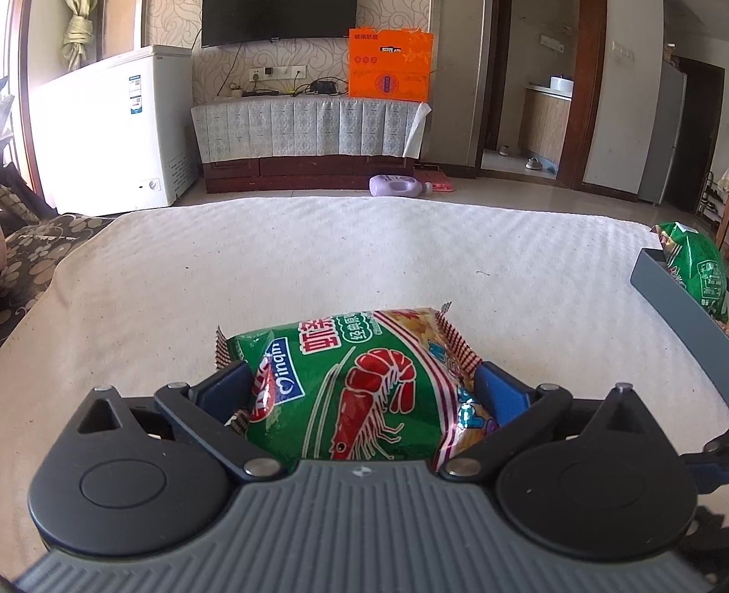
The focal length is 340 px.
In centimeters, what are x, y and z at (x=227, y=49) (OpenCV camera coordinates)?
(-84.1, -144.3, 160.3)

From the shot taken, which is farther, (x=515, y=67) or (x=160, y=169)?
(x=515, y=67)

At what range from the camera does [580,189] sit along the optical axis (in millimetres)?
2325

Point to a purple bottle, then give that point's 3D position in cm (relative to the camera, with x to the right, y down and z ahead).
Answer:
(399, 186), at (17.4, -49.1, 165.0)

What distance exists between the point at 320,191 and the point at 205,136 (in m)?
0.706

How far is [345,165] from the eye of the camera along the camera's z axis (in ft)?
5.627

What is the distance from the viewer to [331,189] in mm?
1791

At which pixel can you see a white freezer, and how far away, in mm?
(119, 128), 1246 mm

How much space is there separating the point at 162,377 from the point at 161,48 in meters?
1.748

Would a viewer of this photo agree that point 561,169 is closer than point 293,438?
No

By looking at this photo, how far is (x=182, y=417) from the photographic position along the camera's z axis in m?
0.075

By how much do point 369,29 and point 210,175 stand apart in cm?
113.6

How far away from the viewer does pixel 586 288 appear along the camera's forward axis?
0.280 m

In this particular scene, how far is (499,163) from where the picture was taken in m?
2.679

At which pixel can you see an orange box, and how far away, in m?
(390, 64), 1.408 m

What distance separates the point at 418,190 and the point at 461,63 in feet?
3.123

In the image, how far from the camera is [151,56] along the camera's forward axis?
107.6cm

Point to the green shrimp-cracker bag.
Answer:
(360,388)

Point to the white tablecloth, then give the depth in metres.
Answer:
(319, 256), 0.303 metres

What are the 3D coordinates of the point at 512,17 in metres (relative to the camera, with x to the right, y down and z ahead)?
(1.537, -2.779, 2.461)

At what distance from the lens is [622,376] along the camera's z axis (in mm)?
189

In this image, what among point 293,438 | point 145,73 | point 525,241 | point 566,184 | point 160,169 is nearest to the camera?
point 293,438

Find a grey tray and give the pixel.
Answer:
(675,297)
